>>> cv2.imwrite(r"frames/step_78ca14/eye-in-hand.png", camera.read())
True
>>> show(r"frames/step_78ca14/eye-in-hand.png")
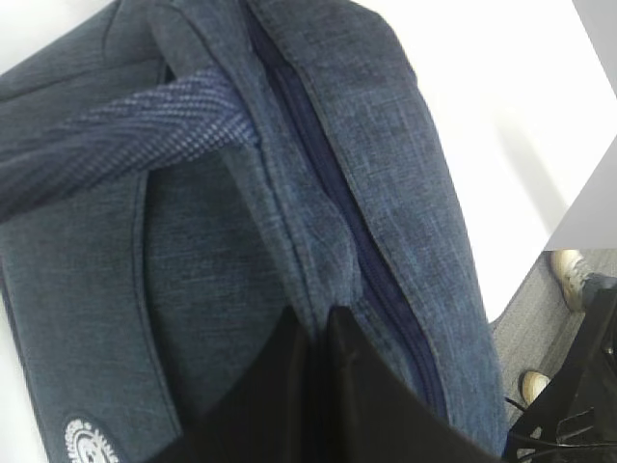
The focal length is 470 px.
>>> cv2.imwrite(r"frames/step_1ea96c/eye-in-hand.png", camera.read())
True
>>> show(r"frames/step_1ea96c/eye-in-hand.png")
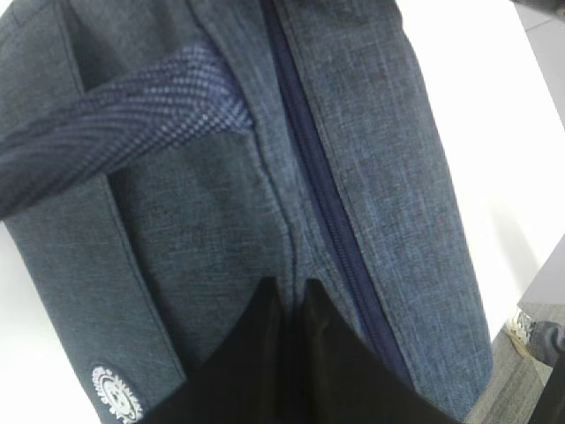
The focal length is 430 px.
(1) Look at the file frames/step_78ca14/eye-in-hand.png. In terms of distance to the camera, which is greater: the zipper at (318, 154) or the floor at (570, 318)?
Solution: Farther: the floor
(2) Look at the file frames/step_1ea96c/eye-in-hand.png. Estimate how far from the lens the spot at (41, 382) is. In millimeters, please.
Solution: Estimated at 243 mm.
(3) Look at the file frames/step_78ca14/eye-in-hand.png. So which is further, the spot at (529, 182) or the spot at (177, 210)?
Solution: The spot at (529, 182).
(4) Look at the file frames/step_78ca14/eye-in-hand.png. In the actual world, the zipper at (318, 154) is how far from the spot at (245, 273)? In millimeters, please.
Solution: Around 38 mm.
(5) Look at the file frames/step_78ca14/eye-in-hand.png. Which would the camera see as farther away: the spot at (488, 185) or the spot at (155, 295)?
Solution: My answer is the spot at (488, 185).
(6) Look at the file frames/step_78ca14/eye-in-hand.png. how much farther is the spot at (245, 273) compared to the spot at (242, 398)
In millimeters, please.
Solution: That's about 48 mm.
